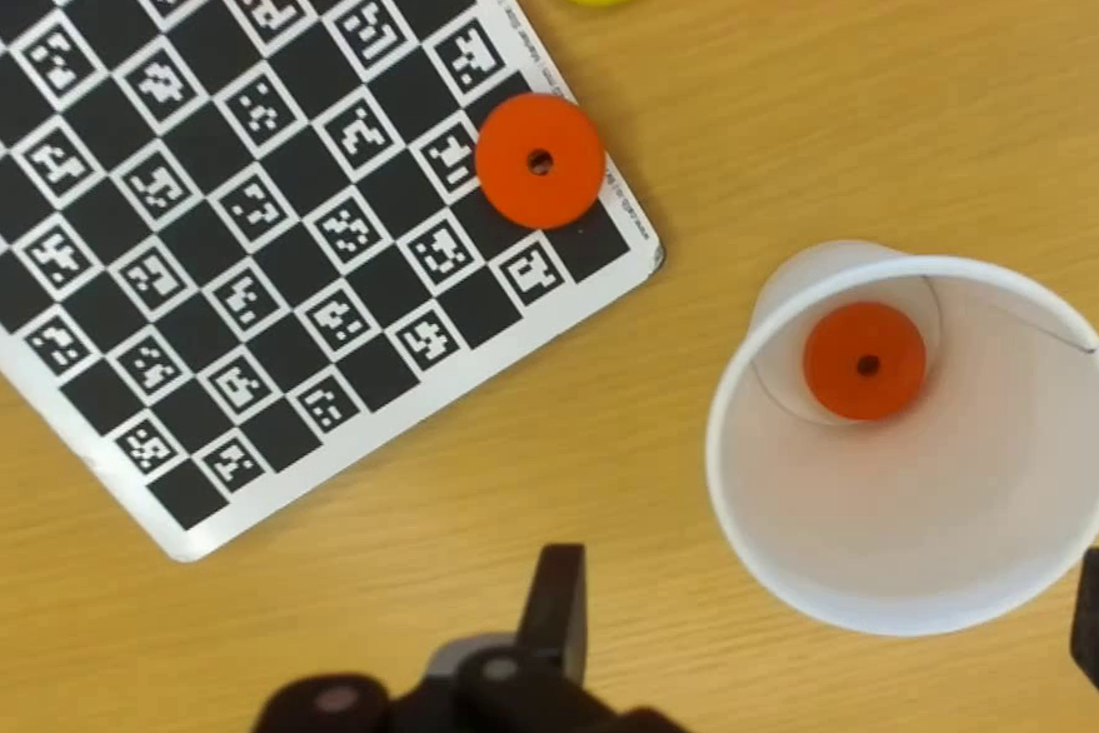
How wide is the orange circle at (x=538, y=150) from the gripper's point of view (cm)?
Maybe 3.7 cm.
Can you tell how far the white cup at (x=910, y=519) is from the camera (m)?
About 0.242 m from the camera.
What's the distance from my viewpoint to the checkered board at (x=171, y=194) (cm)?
The camera is 27.3 cm from the checkered board at (x=171, y=194).
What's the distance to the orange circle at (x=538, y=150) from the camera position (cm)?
26.2 cm.
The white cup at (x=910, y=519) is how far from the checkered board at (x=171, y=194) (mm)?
Around 233 mm, point to point.
